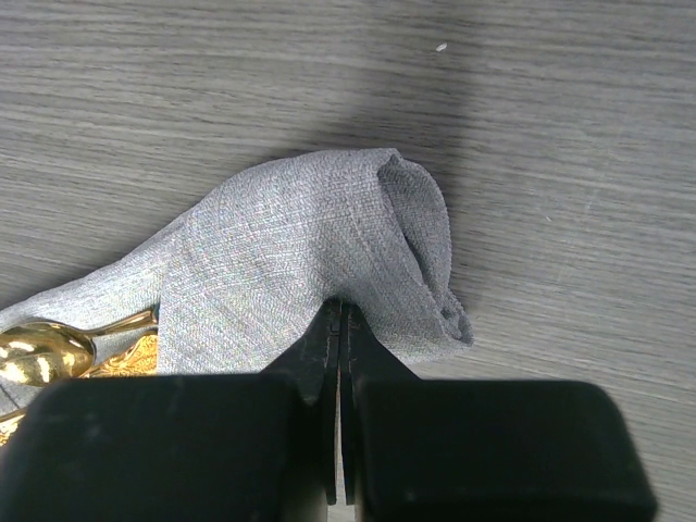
Depth to pixel (404, 16), please. Give it in cm.
=> 11.4
whether pixel (51, 42) is farther from the viewer than pixel (335, 387)
Write 1 for yes and 0 for no.
=> 1
Between pixel (133, 50) and pixel (617, 148), which is further from where the shot was taken?
=> pixel (133, 50)
the depth at pixel (434, 337)? Give it in cm.
=> 13.8
